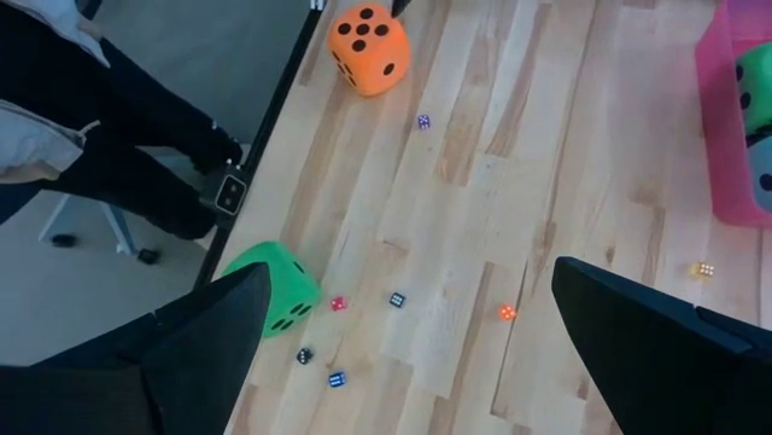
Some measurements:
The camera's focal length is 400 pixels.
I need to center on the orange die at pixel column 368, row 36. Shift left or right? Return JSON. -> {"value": "left"}
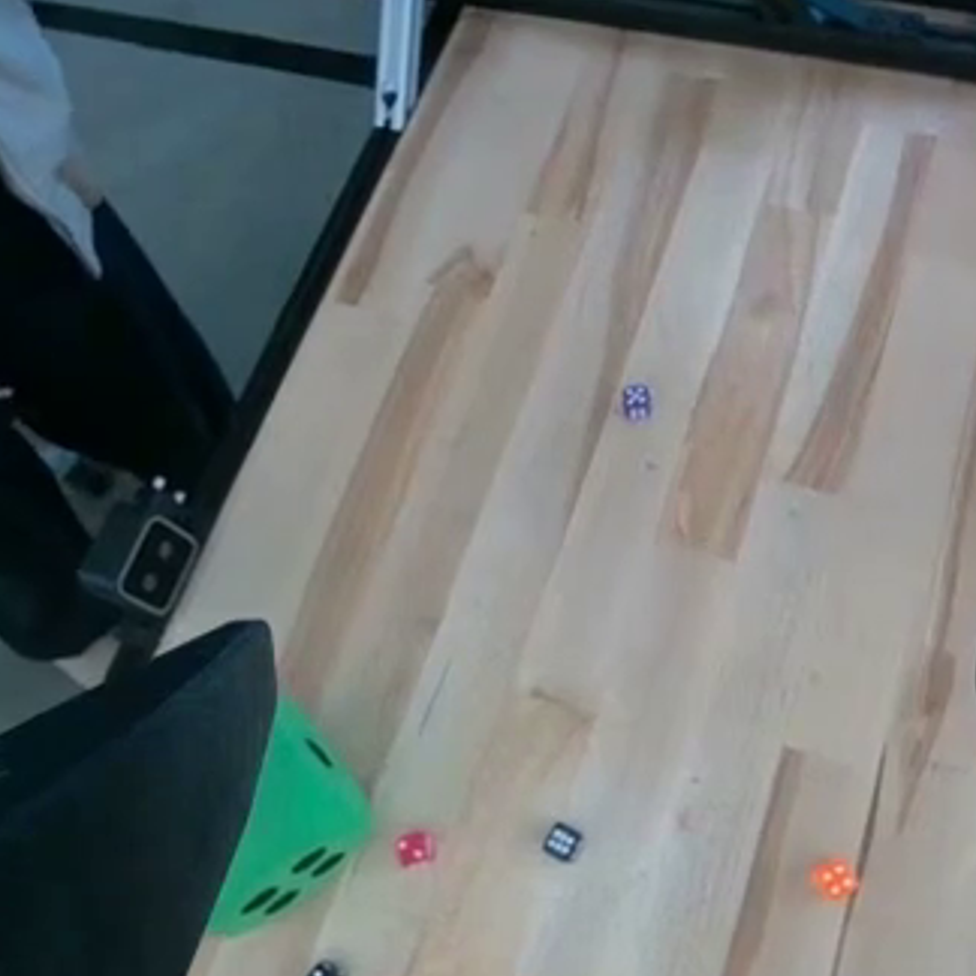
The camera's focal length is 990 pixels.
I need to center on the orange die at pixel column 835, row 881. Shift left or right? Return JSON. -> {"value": "right"}
